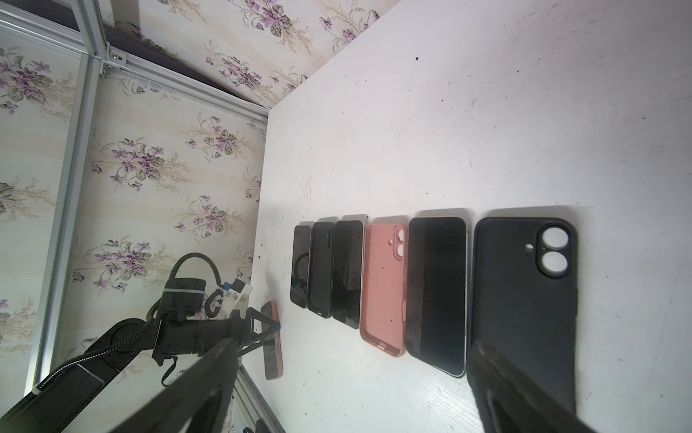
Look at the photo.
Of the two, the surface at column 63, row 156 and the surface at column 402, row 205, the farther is the surface at column 63, row 156.
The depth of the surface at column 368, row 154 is 37.9 cm.
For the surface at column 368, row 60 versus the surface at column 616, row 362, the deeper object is the surface at column 368, row 60.
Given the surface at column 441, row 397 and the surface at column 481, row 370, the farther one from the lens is the surface at column 441, row 397.
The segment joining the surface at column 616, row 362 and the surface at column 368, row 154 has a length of 31.9 cm.
